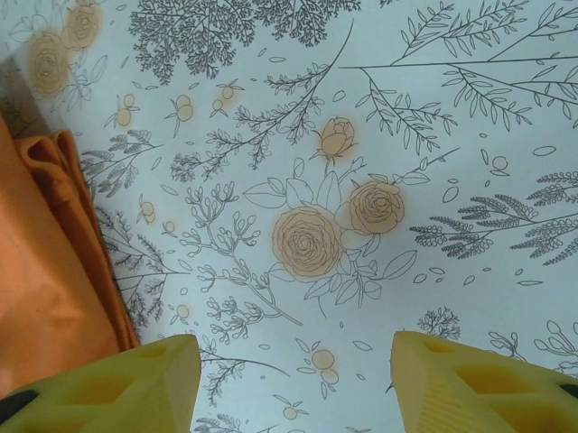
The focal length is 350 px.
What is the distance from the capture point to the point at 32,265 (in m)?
0.204

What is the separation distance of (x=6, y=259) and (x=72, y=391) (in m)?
0.202

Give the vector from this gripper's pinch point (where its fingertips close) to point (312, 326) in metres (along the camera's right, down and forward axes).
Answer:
(0.010, 0.024, 0.098)

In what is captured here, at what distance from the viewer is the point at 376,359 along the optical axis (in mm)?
181

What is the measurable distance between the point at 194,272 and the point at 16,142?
5.40 inches

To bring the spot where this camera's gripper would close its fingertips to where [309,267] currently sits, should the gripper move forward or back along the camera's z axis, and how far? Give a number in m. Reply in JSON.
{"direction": "forward", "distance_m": 0.095}

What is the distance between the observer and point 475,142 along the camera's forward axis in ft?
0.501

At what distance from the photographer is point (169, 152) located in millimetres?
212

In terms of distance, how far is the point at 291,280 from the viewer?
193 millimetres

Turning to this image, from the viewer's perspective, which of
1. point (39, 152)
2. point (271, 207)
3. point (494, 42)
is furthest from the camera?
point (39, 152)

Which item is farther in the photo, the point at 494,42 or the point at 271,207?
the point at 271,207

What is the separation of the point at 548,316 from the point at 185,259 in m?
0.189

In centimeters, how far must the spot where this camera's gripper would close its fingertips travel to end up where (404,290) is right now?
9.5

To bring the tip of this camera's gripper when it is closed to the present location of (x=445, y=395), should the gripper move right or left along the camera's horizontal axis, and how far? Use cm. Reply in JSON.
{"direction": "right", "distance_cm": 2.7}

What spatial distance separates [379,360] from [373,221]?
0.236 ft

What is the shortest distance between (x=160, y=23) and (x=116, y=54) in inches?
1.49

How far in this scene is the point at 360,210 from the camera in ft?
0.572

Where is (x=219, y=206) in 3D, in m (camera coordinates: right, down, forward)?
(-0.042, -0.006, 0.204)

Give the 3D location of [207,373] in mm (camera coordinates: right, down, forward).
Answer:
(-53, 100, 222)

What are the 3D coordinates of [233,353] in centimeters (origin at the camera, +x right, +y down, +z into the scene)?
(-3.5, 8.3, 21.3)

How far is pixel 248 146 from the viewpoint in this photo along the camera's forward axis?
0.192 m

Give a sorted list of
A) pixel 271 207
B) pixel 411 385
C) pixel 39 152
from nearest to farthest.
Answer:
pixel 411 385, pixel 271 207, pixel 39 152

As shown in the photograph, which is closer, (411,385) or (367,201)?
(411,385)

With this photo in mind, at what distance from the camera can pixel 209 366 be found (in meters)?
0.220

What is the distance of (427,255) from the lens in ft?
0.543

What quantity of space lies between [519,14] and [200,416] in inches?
10.83

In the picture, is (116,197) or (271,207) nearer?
(271,207)
